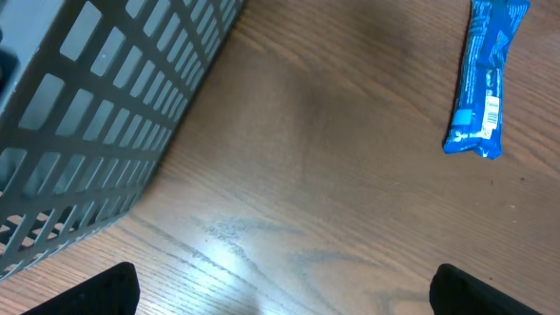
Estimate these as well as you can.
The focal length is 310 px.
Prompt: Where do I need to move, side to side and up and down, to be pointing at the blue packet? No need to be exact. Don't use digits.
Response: right: twenty-five centimetres, up: eight centimetres

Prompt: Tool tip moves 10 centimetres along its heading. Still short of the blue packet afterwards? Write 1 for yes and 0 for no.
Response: 1

